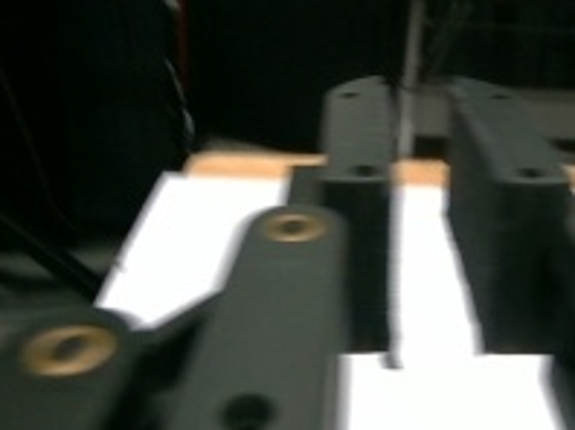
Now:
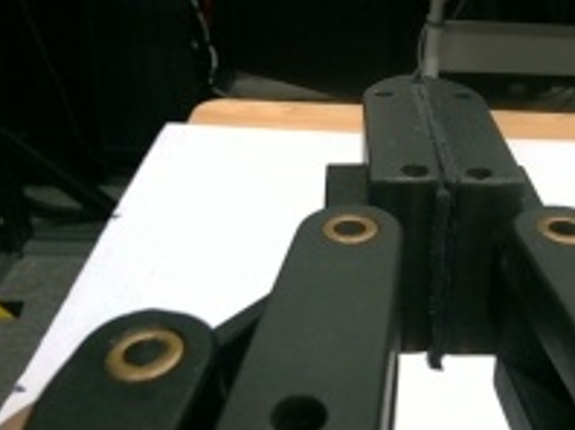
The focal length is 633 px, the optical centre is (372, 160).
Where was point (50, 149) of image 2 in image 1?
[19, 214]
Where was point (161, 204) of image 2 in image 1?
[166, 254]
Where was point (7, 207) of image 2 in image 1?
out of view
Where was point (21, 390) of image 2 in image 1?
out of view
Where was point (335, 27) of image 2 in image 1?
[309, 92]
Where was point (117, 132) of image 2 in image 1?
[89, 196]
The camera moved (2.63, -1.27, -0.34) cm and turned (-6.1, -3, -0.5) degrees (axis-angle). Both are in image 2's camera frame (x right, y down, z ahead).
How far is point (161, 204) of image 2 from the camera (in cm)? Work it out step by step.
In image 1: (166, 254)
Lens distortion: small
With the camera's turn undone = (166, 254) rotated by (6.1, 3, 0.5) degrees = (203, 183)
Shift in x = 203 - 161 = 42 px
Pixels from centre = 203 - 372 = -169 px
Depth = (focal length * move right - pixels from centre * move ahead) / shift = (633 * 2.63 - (-169) * (-0.34)) / 42 = (1664.79 - 57.46) / 42 = 1607.33 / 42 = 38.3 cm
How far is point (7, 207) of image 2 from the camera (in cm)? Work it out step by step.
In image 1: out of view, so can't triangulate
Depth by eye: about 138.2 cm
